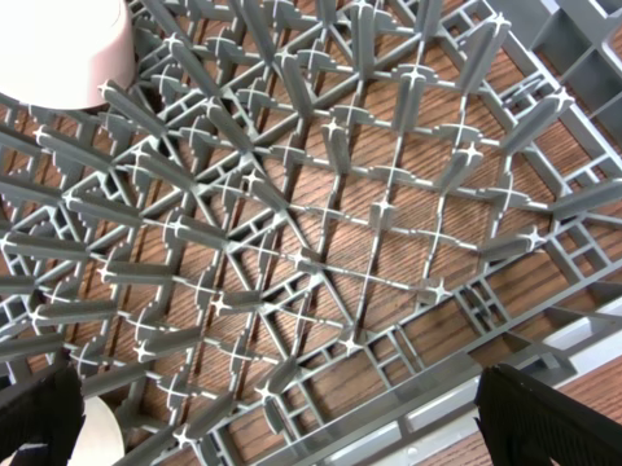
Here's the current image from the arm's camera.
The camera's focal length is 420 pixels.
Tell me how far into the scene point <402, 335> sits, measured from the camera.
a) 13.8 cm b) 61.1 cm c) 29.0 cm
c
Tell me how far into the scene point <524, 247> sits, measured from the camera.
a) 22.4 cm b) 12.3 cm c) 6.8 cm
a
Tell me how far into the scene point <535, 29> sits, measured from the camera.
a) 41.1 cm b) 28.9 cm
b
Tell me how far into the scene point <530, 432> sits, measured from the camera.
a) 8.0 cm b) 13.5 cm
a
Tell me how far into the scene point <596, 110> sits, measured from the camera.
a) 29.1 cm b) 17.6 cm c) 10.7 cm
a
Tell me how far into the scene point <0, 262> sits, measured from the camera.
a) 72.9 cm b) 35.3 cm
b
